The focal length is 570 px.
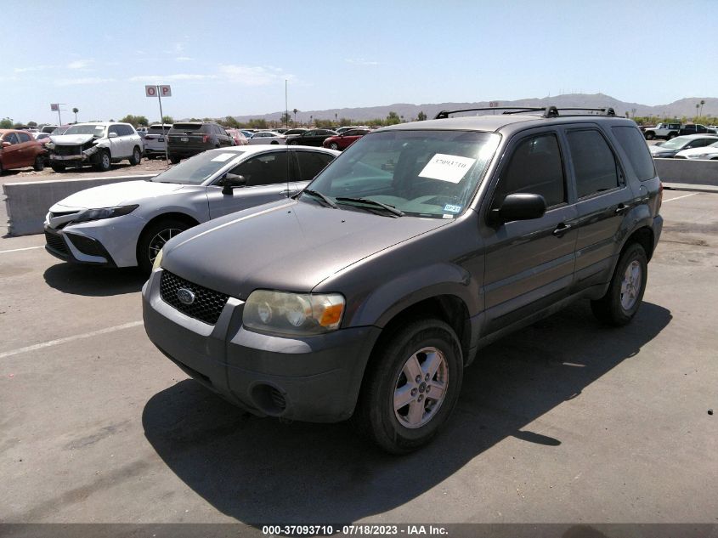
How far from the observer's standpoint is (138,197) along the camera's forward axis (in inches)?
259

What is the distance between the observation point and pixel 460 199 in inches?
138

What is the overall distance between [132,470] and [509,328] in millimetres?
2442

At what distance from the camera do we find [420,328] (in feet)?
9.83

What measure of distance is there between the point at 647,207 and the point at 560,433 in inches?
103

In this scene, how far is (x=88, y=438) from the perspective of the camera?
3.38 m

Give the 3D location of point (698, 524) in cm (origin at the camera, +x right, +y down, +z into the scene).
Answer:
(159, 120, 266)

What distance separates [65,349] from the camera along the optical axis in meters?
4.68

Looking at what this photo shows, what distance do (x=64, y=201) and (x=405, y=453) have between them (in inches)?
221

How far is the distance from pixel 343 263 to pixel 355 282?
0.14 meters

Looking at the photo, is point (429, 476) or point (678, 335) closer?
point (429, 476)

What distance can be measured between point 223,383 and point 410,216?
1459 millimetres

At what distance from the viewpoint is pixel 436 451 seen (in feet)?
10.6

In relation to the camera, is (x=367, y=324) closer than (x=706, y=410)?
Yes

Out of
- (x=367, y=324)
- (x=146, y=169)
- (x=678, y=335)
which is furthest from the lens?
(x=146, y=169)

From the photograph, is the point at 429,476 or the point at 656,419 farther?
the point at 656,419

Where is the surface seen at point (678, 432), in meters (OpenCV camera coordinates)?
(1.94, 0.99, 3.46)

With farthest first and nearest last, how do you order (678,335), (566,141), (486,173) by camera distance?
1. (678,335)
2. (566,141)
3. (486,173)

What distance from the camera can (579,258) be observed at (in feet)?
14.0

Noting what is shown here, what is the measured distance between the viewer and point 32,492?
2.89 m

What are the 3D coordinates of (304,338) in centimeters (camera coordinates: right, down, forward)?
(-26, 33, 269)

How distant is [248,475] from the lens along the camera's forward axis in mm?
3023

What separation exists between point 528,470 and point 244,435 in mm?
1634
